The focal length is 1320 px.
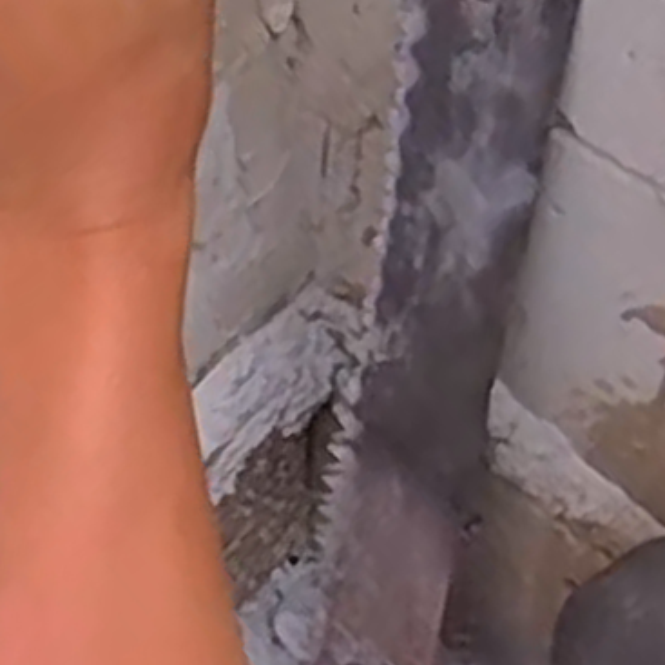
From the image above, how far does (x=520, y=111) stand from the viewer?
48.4cm

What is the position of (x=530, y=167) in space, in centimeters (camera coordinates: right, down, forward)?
(7.5, -6.3, 49.5)

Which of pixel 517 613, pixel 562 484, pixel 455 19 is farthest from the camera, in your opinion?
pixel 517 613

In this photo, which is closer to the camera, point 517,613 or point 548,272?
point 548,272

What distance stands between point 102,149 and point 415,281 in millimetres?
255

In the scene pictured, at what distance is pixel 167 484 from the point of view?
32.4 cm

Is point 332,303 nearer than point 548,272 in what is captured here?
No

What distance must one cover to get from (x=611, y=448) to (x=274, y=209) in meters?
0.20

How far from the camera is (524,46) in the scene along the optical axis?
47.1 centimetres

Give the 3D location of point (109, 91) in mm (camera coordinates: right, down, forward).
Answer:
(-51, -56, 308)

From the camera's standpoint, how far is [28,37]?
296mm

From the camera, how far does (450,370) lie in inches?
22.35

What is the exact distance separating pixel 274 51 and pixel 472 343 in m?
0.15

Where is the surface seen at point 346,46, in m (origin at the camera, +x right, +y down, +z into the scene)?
(0.006, -0.118, 0.541)

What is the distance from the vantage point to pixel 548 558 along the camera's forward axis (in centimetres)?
69.7

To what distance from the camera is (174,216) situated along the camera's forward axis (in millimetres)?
333

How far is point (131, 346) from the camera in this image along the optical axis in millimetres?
327

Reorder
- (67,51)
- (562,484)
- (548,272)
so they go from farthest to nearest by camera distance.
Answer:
1. (562,484)
2. (548,272)
3. (67,51)

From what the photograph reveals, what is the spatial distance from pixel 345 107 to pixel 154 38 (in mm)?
275

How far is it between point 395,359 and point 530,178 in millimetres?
115

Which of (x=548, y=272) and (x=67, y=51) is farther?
(x=548, y=272)

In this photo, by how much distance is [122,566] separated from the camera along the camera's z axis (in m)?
0.31

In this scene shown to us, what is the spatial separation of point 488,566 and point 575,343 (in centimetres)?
17.9
